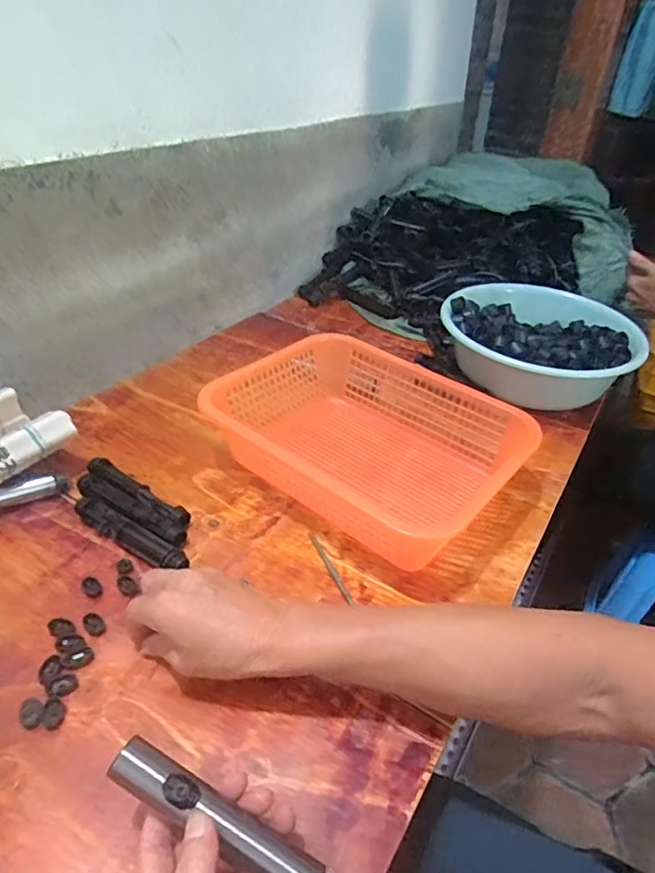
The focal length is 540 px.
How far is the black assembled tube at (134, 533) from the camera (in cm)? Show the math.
Endpoints: (75, 504), (184, 568)
Actual size ≈ 12.7 cm
Apparent size = √((184 - 75)² + (568 - 504)²) = 126 px
Distance from the camera = focal length × actual size / apparent size = 540 × 12.7 / 126 = 54.4 cm
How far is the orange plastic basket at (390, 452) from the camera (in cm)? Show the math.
Endpoints: (221, 376), (462, 532)
Actual size ≈ 33.9 cm
Apparent size = √((462 - 221)² + (532 - 376)²) = 287 px
Distance from the camera = focal length × actual size / apparent size = 540 × 33.9 / 287 = 63.8 cm
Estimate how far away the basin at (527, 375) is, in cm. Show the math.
Endpoints: (439, 314), (648, 356)
Actual size ≈ 33.0 cm
Apparent size = √((648 - 439)² + (356 - 314)²) = 213 px
Distance from the camera = focal length × actual size / apparent size = 540 × 33.0 / 213 = 83.7 cm
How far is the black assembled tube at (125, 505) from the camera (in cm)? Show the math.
Endpoints: (78, 480), (185, 539)
Actual size ≈ 12.9 cm
Apparent size = √((185 - 78)² + (539 - 480)²) = 122 px
Distance from the camera = focal length × actual size / apparent size = 540 × 12.9 / 122 = 57.1 cm
